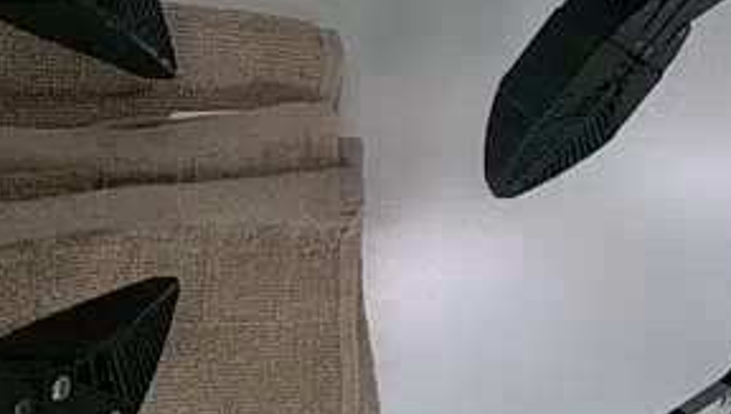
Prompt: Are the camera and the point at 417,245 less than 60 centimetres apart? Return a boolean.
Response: True

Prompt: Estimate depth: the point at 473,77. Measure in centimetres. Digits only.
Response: 29.3

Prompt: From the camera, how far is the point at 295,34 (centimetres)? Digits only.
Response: 22.4

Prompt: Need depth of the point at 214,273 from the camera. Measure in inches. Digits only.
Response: 9.0

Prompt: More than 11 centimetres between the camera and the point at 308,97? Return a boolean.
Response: True

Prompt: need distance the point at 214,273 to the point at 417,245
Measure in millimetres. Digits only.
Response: 126

